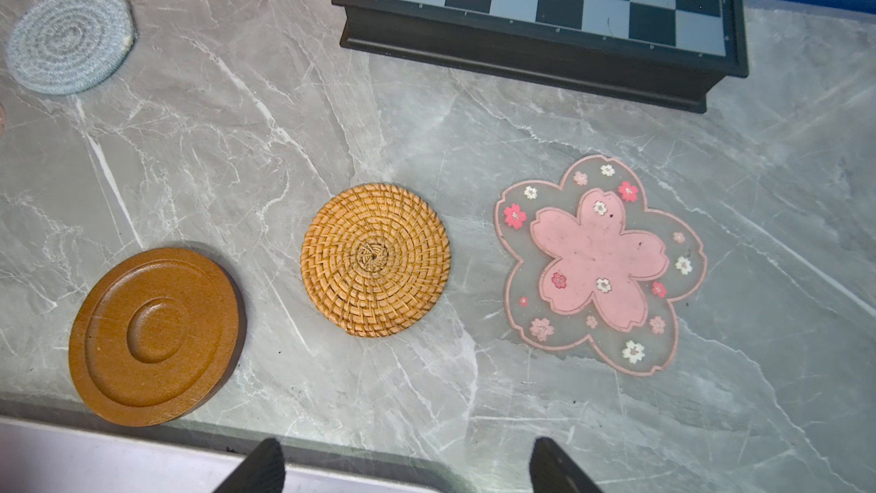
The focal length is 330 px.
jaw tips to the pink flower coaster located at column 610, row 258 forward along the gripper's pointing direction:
6.4 in
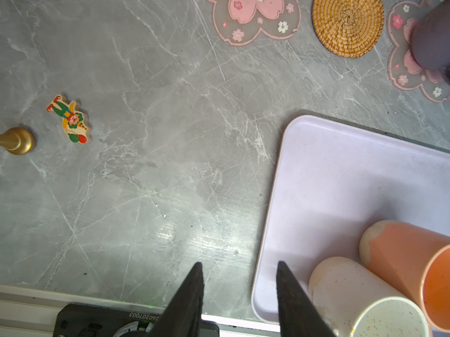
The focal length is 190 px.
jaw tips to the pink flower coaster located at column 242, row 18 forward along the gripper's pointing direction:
9.5 in
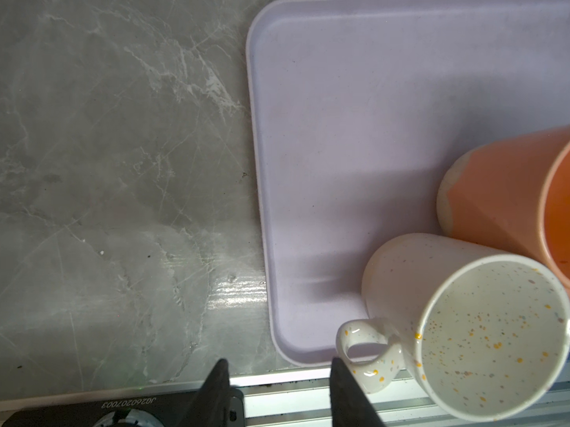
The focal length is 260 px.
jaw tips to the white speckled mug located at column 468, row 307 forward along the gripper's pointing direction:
3.7 in
